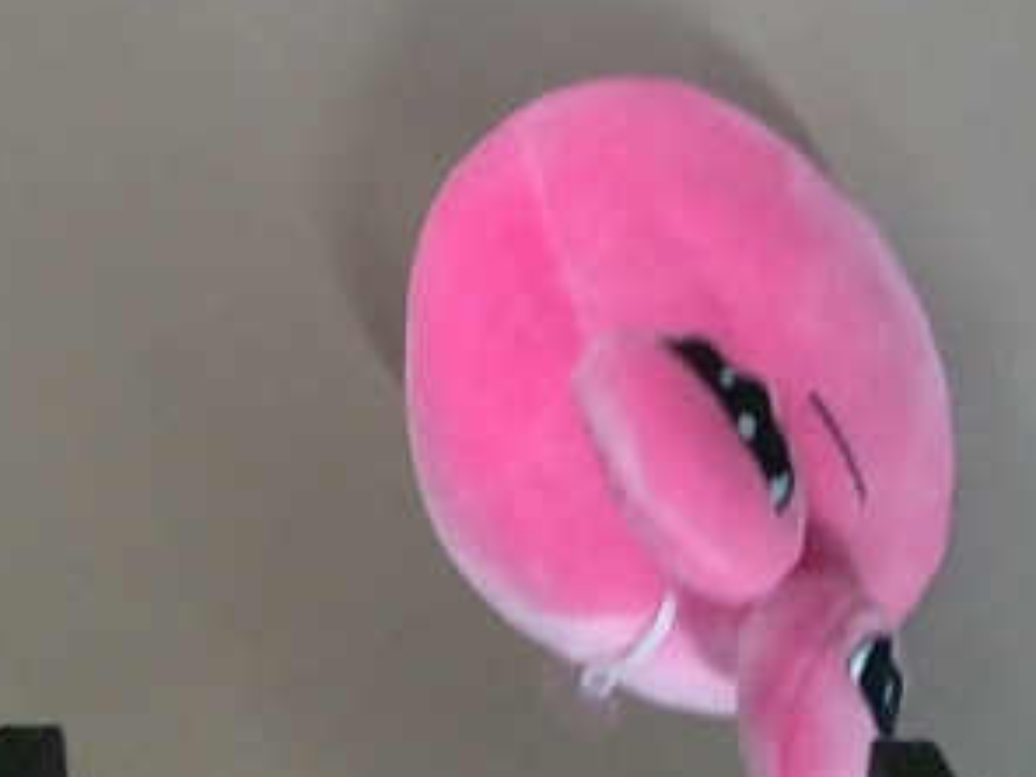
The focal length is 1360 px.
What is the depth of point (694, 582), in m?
0.277
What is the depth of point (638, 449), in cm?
26.9
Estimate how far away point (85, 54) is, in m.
0.439
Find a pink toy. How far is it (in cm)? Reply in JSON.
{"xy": [677, 390], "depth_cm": 27.6}
